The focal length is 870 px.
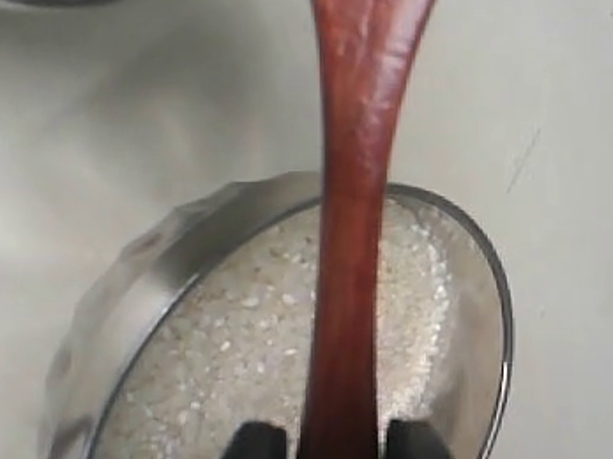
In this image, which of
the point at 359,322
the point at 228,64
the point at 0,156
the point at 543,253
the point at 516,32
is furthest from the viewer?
the point at 543,253

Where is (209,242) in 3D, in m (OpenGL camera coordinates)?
(-0.021, -0.003, -0.187)

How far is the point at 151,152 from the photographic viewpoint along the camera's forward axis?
241mm

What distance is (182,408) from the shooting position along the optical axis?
22.0cm

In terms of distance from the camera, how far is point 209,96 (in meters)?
0.248

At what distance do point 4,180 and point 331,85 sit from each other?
14.1 cm

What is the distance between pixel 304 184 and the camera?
0.657ft

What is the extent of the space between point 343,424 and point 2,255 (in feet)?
0.490

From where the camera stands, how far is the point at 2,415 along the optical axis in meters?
0.236

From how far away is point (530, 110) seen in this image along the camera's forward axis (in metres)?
0.334

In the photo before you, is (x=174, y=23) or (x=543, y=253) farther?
(x=543, y=253)

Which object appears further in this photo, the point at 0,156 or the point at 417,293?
the point at 417,293

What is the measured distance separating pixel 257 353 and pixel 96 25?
0.094m

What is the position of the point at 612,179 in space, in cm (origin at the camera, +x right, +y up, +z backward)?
(13.5, 2.2, -38.0)

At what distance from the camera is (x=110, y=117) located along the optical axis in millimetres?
232

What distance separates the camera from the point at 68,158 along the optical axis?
0.747 ft

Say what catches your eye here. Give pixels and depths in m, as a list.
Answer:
- steel bowl [488, 300]: 0.253 m
- reddish-brown wooden spoon [348, 200]: 0.102 m

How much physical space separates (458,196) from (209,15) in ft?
0.412
